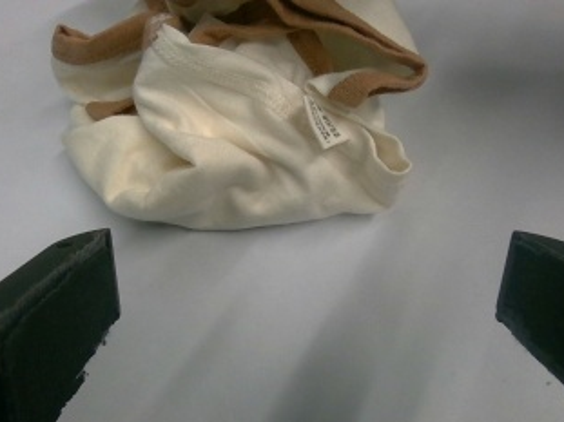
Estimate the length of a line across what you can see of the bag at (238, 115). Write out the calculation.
Real span ≈ 12.5 cm
Edge pixels: (73, 115), (381, 115)
Span in pixels = 381 - 73 = 308 px
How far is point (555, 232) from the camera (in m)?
0.18
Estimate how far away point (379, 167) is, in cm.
14.6
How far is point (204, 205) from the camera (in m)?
0.14
